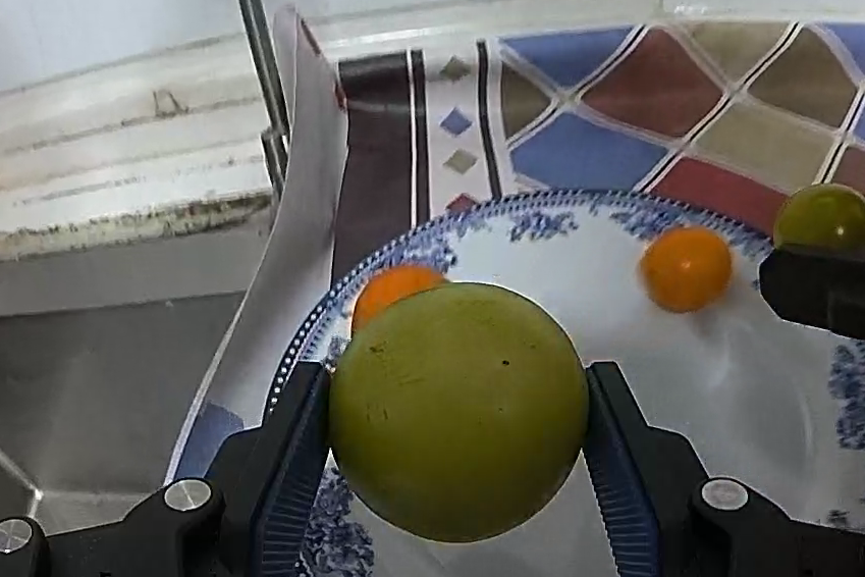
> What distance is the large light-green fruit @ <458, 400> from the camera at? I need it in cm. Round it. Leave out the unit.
9
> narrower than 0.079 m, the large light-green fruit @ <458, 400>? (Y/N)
Y
